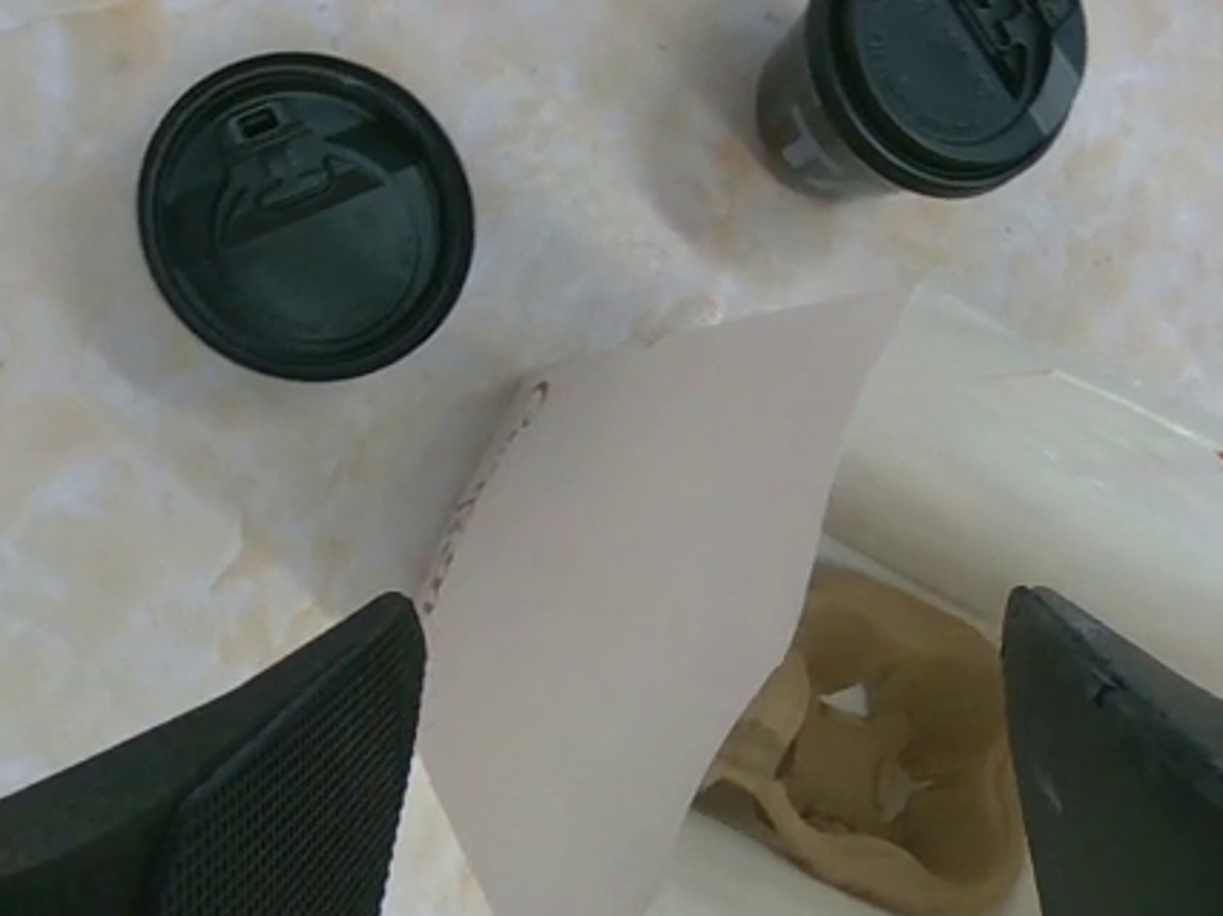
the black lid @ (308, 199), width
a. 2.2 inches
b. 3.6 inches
b.
